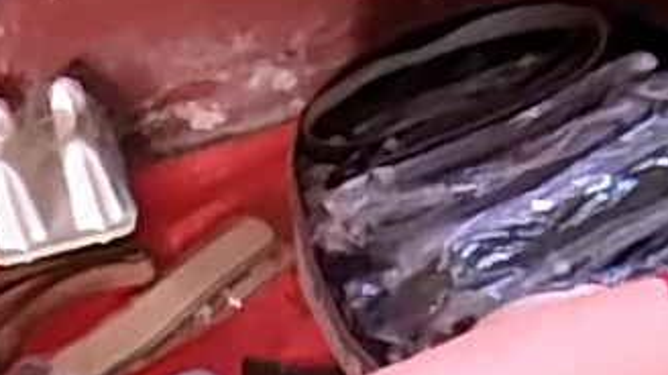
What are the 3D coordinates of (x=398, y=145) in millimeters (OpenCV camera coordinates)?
(45, -29, 909)

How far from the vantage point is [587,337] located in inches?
13.13

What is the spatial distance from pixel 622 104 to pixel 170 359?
0.39 meters

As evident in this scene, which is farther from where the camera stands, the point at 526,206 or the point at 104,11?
the point at 104,11

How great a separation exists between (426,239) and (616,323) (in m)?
0.51

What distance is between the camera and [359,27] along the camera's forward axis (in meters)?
1.13

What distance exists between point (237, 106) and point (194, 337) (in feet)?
0.81

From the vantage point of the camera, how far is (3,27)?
1023 mm

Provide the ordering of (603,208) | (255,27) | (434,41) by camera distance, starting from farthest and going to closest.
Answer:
(255,27), (434,41), (603,208)

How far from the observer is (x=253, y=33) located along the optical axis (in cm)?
109.8

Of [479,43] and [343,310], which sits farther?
[479,43]

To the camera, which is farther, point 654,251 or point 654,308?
point 654,251

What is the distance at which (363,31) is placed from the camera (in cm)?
113.1

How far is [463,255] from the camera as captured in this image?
0.79 meters

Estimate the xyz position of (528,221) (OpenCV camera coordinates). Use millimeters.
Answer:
(121, 21, 808)

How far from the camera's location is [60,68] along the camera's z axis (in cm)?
107.1

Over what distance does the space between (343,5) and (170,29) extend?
152mm

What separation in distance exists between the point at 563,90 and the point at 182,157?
1.301ft

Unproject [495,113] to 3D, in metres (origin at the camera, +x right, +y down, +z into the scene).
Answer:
(0.116, -0.053, 0.929)

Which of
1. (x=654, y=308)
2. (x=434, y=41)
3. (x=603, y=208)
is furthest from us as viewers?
(x=434, y=41)

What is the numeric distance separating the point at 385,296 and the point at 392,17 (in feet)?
1.24

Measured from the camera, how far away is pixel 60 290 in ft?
3.38

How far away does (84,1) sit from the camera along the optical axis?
1.03 m
